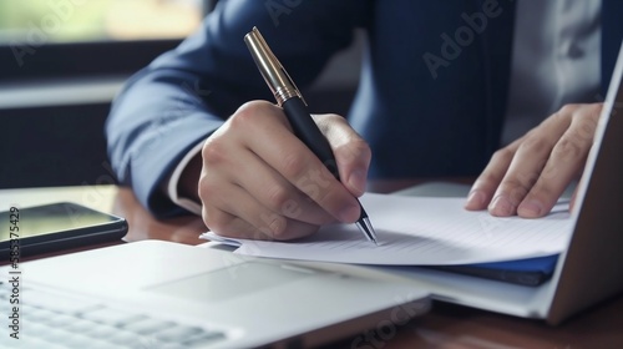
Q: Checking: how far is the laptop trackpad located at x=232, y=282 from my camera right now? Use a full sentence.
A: The range from the camera to the laptop trackpad located at x=232, y=282 is 70.7 centimetres.
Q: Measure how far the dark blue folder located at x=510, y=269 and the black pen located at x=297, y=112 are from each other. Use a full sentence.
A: The dark blue folder located at x=510, y=269 and the black pen located at x=297, y=112 are 18.1 centimetres apart.
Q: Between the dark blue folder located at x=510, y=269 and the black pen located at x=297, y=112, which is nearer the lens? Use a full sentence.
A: Looking at the black pen located at x=297, y=112 and the dark blue folder located at x=510, y=269, the camera sits closer to the dark blue folder.
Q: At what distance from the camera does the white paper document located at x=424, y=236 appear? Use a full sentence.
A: From the lens, the white paper document located at x=424, y=236 is about 78.1 centimetres away.
